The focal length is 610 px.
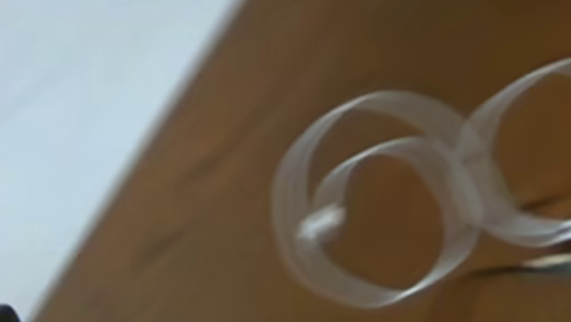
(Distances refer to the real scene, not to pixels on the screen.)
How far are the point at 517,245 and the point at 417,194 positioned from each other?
7.6 centimetres

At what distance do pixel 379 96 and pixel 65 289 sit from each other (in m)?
0.363

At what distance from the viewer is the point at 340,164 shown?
1.511 feet

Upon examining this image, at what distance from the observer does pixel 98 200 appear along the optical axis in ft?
1.987

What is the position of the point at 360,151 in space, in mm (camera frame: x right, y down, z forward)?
(56, -7, 453)

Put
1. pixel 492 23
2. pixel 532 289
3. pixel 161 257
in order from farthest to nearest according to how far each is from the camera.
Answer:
pixel 161 257 > pixel 492 23 > pixel 532 289

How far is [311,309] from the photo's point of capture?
1.455ft

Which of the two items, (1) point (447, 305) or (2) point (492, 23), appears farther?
(2) point (492, 23)

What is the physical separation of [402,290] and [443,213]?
5.8cm

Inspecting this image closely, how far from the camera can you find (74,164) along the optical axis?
565 mm

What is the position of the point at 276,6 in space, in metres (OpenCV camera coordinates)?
(-0.008, -0.137, 0.539)

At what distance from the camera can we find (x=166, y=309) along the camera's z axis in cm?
52.3

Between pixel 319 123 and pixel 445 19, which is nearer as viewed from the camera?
pixel 445 19

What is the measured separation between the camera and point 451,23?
436 mm

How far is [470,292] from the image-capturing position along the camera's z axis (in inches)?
15.03

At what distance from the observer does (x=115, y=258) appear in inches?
22.64

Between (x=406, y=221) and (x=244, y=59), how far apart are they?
8.62 inches
